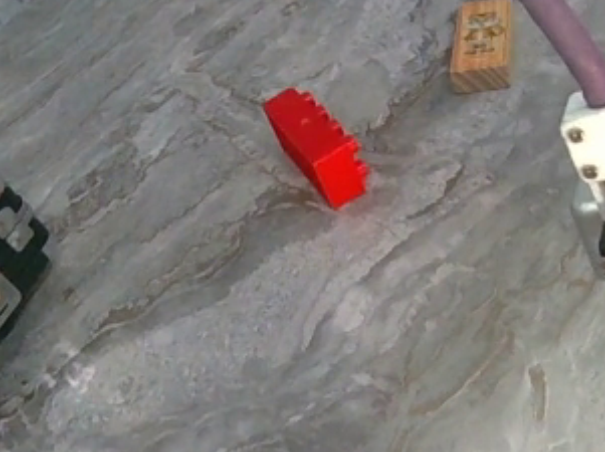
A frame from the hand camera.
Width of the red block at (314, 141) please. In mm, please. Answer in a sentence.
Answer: In reality, the red block at (314, 141) is 27 millimetres wide.
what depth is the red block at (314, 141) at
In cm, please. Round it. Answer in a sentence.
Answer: The red block at (314, 141) lies at roughly 37 centimetres from the camera.
